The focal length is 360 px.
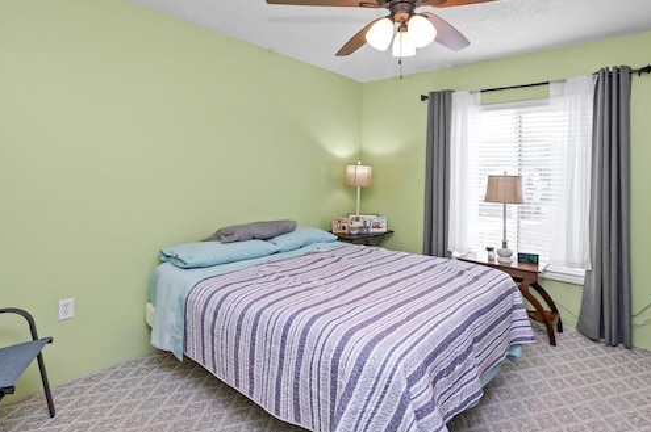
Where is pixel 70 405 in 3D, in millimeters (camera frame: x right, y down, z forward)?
(-1440, 1070, 2255)

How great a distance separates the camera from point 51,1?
223 cm

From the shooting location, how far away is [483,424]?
1961 mm

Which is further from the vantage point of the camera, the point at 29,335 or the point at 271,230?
the point at 271,230

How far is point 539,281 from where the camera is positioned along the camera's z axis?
324 cm

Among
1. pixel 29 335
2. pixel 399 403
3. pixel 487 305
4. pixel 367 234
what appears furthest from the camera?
pixel 367 234

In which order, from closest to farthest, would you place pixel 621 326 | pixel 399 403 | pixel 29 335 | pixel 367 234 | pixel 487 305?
pixel 399 403 < pixel 487 305 < pixel 29 335 < pixel 621 326 < pixel 367 234

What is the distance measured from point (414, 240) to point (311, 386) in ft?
8.78

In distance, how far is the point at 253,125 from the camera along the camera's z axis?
330cm

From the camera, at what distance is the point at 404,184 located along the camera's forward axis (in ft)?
13.2

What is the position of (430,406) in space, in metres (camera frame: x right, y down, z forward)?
(0.40, 0.71, 1.38)

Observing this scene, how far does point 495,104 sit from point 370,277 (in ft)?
7.34

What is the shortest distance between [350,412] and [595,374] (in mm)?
2023

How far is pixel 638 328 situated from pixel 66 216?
419 centimetres

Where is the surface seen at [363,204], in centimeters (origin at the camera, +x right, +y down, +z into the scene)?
(49, -16, 446)

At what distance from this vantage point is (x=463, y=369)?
1.69 metres

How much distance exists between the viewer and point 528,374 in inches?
95.3

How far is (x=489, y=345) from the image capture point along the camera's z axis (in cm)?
197

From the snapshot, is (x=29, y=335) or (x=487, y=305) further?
(x=29, y=335)

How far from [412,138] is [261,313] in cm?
277

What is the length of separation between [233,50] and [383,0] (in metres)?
1.94

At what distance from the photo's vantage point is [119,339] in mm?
2686

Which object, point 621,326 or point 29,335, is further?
point 621,326
